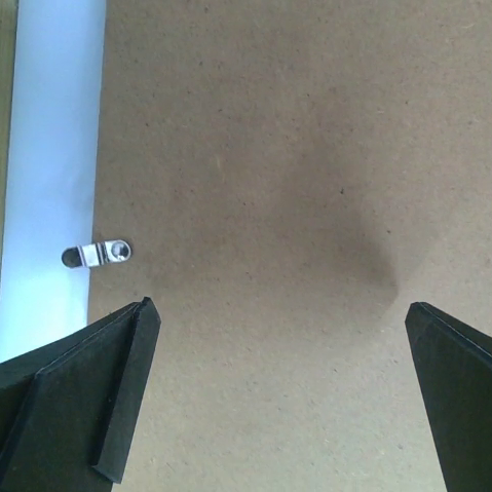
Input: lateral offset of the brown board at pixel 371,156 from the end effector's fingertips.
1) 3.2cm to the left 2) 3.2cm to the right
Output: 2) 3.2cm to the right
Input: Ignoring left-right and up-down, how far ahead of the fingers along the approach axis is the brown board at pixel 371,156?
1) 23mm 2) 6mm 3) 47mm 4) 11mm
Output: 3) 47mm
